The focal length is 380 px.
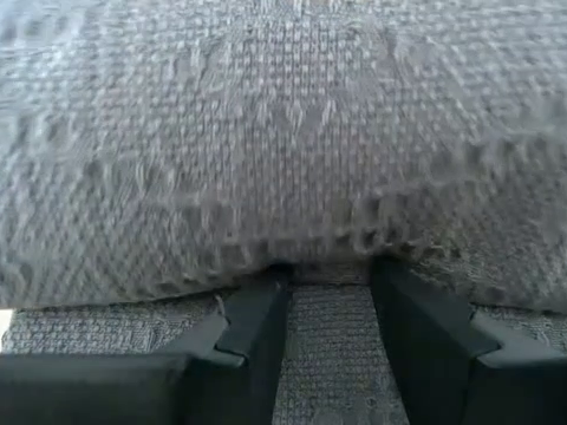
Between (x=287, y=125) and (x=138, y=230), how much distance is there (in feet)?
0.145

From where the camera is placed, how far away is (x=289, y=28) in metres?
0.089

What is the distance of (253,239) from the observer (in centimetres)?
9.5

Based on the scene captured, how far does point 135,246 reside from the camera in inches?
3.77

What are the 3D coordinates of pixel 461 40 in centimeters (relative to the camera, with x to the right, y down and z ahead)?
(4.1, -4.0, 8.7)

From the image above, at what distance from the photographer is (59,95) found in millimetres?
92

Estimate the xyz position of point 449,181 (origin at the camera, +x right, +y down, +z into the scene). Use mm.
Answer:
(39, -7, 89)

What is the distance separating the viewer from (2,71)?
0.095m

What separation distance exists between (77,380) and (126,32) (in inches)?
3.37

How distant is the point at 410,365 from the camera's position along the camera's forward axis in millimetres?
80

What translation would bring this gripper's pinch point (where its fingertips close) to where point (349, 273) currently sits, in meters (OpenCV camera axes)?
(0.002, -0.004, -0.007)

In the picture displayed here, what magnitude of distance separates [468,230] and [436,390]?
0.042 metres

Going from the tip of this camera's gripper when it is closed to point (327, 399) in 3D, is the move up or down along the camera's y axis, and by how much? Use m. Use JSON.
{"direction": "down", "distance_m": 0.026}

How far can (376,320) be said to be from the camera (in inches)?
3.83

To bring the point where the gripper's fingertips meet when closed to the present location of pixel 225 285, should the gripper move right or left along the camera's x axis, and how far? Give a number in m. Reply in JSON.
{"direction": "left", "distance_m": 0.031}

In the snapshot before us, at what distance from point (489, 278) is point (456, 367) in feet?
0.137

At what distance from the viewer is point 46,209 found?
0.093m

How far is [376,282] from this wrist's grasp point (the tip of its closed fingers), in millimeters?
14

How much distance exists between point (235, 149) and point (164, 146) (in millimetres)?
17

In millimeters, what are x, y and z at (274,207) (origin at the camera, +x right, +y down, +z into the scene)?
(-2, -1, 93)

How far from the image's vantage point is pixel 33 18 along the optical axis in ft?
0.323

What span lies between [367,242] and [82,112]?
7.5cm
